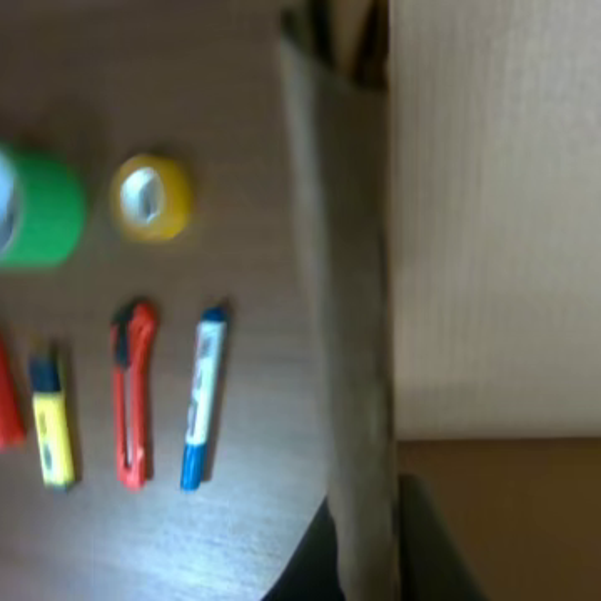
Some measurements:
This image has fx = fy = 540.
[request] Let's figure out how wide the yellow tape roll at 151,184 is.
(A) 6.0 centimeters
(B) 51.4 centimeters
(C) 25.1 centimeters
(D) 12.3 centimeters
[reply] A
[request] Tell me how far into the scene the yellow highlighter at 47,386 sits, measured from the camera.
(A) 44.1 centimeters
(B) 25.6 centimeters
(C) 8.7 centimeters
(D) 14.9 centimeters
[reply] A
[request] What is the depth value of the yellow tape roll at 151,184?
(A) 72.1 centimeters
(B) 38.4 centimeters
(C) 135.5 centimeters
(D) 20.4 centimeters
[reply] B
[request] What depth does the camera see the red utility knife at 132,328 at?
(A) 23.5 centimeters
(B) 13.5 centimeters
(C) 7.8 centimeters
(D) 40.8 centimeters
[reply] D
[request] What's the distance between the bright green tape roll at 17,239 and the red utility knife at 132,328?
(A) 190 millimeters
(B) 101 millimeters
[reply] B
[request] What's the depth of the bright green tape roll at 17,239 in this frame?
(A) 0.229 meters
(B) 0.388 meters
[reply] B
